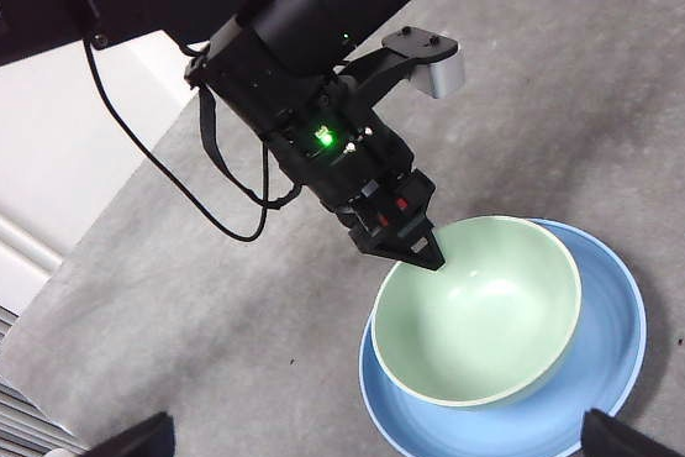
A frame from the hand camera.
<question>Please report the distance between the lens and the plate at x=609, y=360. Reply in plain English.</question>
<answer>It's roughly 14 inches from the lens.</answer>
<question>how far do the fingers have to go forward to get to the bowl at x=479, y=309
Reply in plain English.</question>
<answer>Something like 11 inches.</answer>
<question>Say whether the arm needs to shift left or right to align with the bowl at x=479, y=309. Reply in plain English.</question>
<answer>My answer: right.</answer>
<question>State whether the plate at x=609, y=360 appears left or right of the gripper. Reply in plain English.</question>
<answer>For the plate at x=609, y=360, it's right.</answer>
